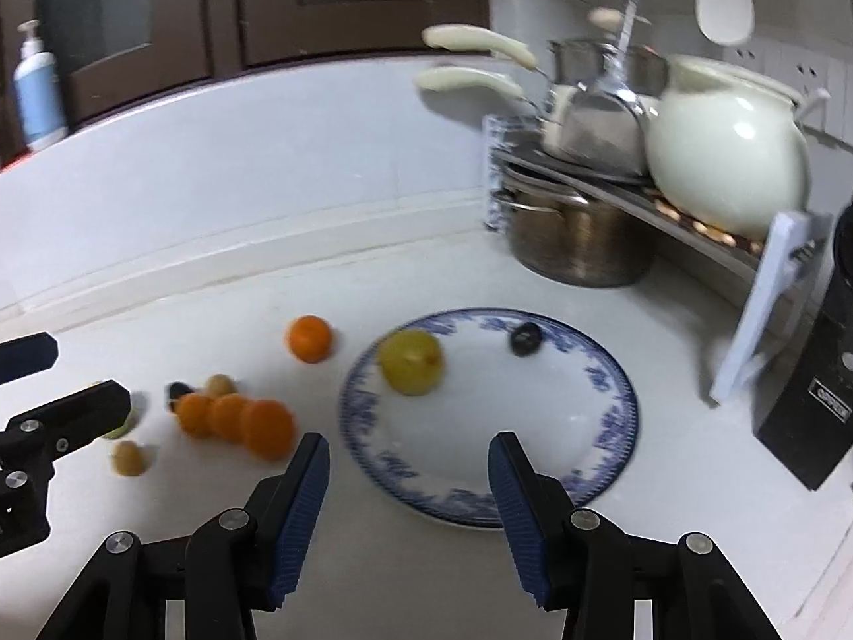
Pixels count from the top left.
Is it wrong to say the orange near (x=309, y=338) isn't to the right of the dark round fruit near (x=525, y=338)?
no

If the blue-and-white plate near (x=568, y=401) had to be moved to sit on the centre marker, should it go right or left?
left

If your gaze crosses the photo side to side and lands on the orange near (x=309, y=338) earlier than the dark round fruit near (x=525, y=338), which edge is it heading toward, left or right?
right

